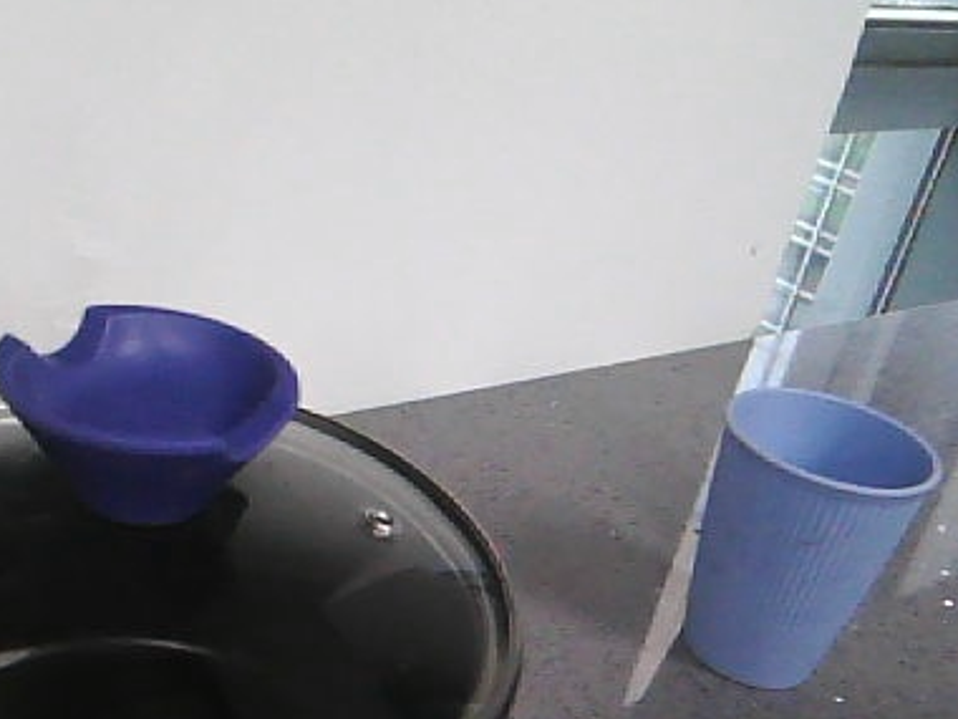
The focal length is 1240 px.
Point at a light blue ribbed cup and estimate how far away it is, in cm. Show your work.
Location: (770, 576)
Opposite edges: (775, 688), (845, 399)
Size in the image = sqrt((845 - 775)^2 + (688 - 399)^2) = 297 px
Physical size ≈ 12.1 cm
Depth = focal length * physical size / size in the image = 1240 * 12.1 / 297 = 50.5 cm
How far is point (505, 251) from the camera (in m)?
0.664
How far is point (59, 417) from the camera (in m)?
0.234
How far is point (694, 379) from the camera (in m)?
0.759
